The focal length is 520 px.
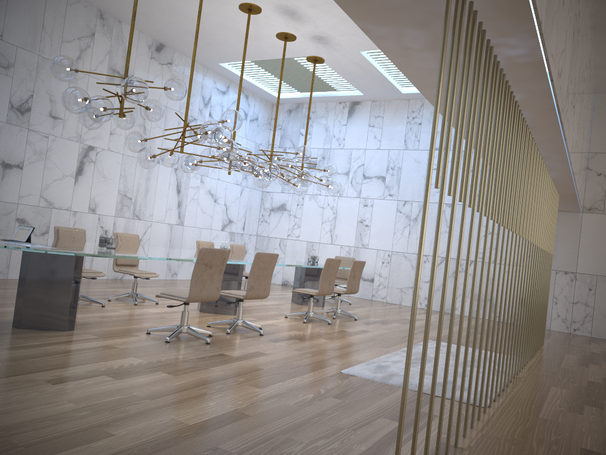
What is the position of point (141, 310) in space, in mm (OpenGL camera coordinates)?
(-2180, -1120, -7067)

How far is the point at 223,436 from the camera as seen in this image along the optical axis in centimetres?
298

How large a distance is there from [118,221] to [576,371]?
834cm

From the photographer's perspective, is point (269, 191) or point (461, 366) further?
point (269, 191)

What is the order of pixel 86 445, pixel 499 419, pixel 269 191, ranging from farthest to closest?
pixel 269 191
pixel 499 419
pixel 86 445

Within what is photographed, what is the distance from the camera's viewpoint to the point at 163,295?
5.49 meters

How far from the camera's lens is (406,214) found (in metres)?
12.7

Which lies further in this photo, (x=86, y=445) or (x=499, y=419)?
(x=499, y=419)

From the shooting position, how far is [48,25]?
8852mm

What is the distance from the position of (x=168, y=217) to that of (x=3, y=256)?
373cm

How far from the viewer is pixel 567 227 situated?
10.9m

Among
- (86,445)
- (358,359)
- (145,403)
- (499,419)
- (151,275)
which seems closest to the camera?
(86,445)

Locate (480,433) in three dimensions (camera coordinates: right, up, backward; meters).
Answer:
(1.22, -1.41, -3.61)

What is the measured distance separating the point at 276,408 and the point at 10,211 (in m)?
6.93

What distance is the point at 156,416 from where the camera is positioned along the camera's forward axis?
10.4 ft

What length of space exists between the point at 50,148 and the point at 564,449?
8.76 m

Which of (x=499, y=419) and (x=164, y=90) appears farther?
(x=164, y=90)

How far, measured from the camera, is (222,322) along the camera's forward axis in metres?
6.47

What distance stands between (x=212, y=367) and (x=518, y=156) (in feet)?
10.3

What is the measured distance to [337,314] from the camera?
28.9 feet

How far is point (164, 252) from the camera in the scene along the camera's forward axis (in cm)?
659

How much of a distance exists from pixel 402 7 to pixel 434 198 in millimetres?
9832

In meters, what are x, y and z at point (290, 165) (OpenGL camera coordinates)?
(-0.22, 1.05, -8.94)
